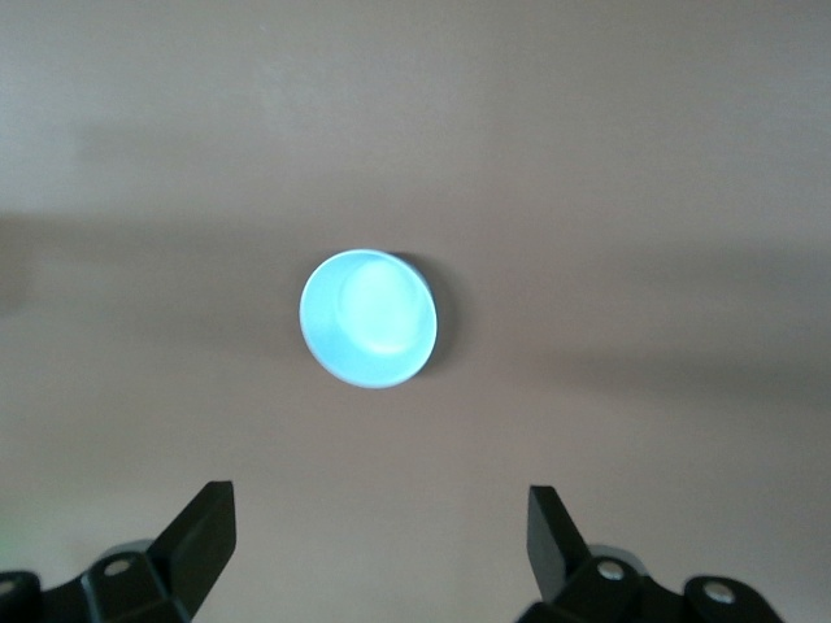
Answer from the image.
The true width of the blue bowl at <368, 308> is 12.0 cm.
The z-distance from the camera to the blue bowl at <368, 308> is 45.7 cm.
